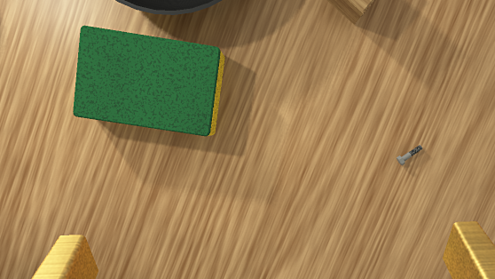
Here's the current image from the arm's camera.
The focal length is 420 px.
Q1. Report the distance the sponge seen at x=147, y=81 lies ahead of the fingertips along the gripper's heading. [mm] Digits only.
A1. 229

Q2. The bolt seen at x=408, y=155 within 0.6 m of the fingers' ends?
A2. Yes

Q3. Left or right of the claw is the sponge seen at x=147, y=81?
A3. left

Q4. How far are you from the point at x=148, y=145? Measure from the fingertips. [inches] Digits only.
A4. 11.0

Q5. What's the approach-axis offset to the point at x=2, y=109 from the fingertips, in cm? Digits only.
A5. 25.4

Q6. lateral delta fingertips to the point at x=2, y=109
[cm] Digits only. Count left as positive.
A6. +23.1

